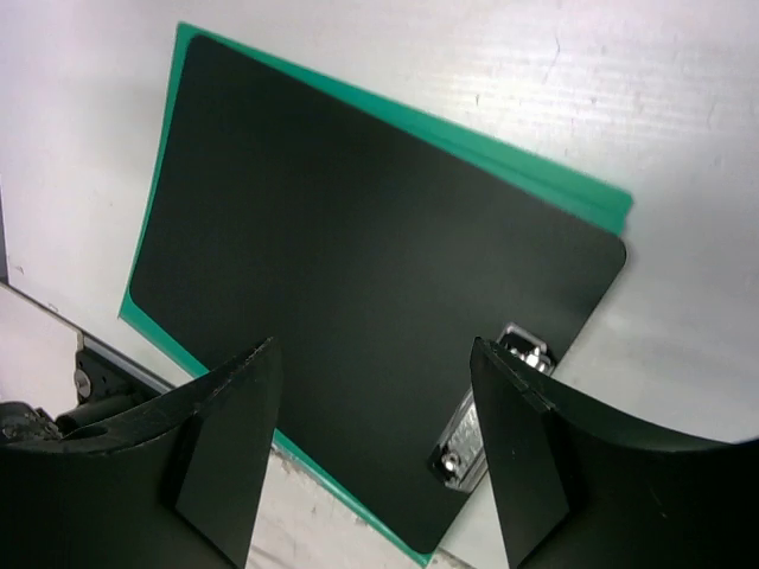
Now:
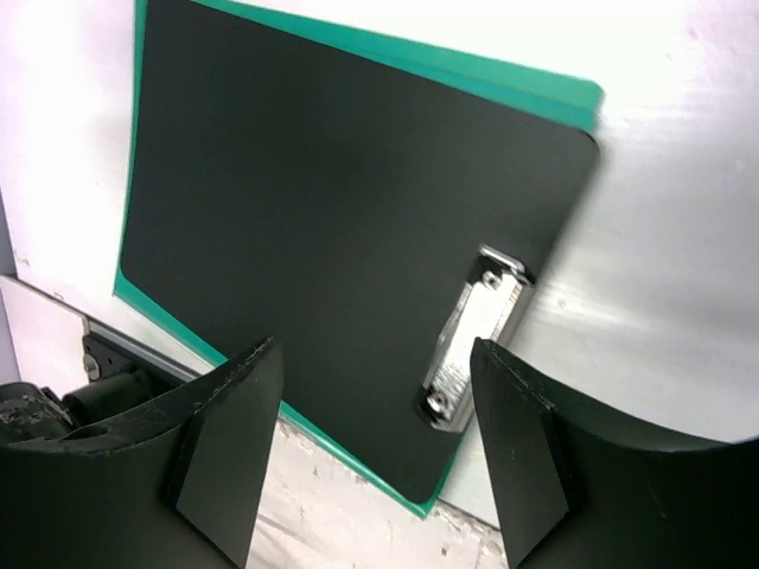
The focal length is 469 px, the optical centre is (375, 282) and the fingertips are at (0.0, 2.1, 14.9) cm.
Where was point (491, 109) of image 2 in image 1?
[521, 197]
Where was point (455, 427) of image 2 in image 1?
[466, 486]
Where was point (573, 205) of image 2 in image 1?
[597, 298]
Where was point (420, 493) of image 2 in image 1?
[423, 544]
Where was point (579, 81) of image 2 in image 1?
[613, 188]
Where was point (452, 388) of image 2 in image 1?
[467, 449]
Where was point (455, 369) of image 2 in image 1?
[471, 432]
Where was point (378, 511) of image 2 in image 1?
[377, 555]
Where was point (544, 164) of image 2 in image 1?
[574, 256]
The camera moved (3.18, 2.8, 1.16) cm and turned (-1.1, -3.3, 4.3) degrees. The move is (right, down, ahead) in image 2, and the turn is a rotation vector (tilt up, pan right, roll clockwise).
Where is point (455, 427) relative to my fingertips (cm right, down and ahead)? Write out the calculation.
Match in image 1: (466, 486)
Lens distortion: small
With the camera's turn undone = (466, 486) rotated by (1.1, 3.3, -4.3) degrees = (508, 470)
Disparity in x = 508 - 455 = 53 px
Pixels from centre = 508 - 375 = 133 px
Depth = (focal length * move right - pixels from centre * move ahead) / disparity = (469 * 3.18 - 133 * 1.16) / 53 = (1491.42 - 154.28) / 53 = 1337.14 / 53 = 25.2 cm
Right of the camera = (x - centre x) * depth / focal length = (455 - 375) * 25.2 / 469 = 4.3 cm
Down from the camera = (y - centre y) * depth / focal length = (427 - 282) * 25.2 / 469 = 7.8 cm
Offset = (right, down, depth) - fingertips = (4.3, 7.8, 25.2) - (0.0, 2.1, 14.9) = (4.3, 5.7, 10.3) cm
Between the fingers? no
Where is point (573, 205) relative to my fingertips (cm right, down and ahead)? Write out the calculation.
Match in image 1: (597, 298)
Lens distortion: small
With the camera's turn undone = (597, 298) rotated by (1.1, 3.3, -4.3) degrees = (631, 271)
Disparity in y = 271 - 205 = 66 px
Pixels from centre = 271 - 282 = -11 px
Depth = (focal length * move down - pixels from centre * move ahead) / disparity = (469 * 2.8 - (-11) * 1.16) / 66 = (1313.2 - (-12.76)) / 66 = 1325.96 / 66 = 20.1 cm
Right of the camera = (x - centre x) * depth / focal length = (573 - 375) * 20.1 / 469 = 8.5 cm
Down from the camera = (y - centre y) * depth / focal length = (205 - 282) * 20.1 / 469 = -3.3 cm
Offset = (right, down, depth) - fingertips = (8.5, -3.3, 20.1) - (0.0, 2.1, 14.9) = (8.5, -5.4, 5.2) cm
Between the fingers? no
